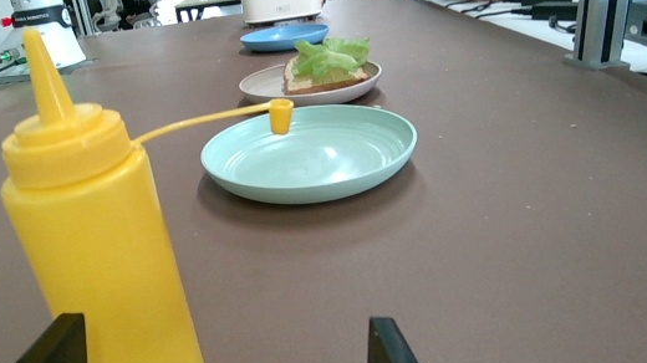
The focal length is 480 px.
Input: From the camera's view, to sweep the bottle seen at <79, 194> away from the gripper, do you sweep to the left?
Output: yes
Input: Which direction in the picture, left or right, would the bottle seen at <79, 194> travel if it were pushed directly away from the gripper?
Output: left
